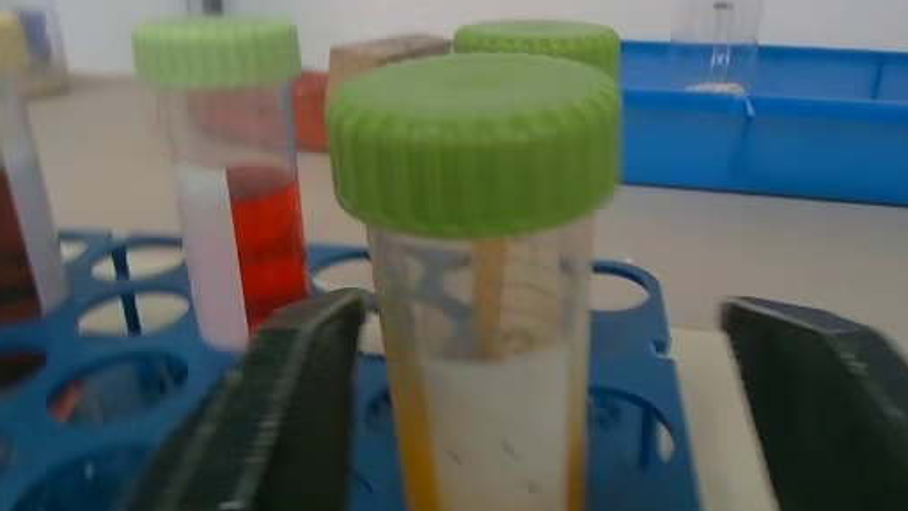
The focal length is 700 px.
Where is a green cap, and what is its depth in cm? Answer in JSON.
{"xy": [454, 144], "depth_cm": 7.0}
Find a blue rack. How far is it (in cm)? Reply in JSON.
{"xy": [29, 485], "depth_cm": 11.8}
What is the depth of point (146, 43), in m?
0.138
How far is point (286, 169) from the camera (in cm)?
15.7
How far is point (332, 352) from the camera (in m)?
0.088
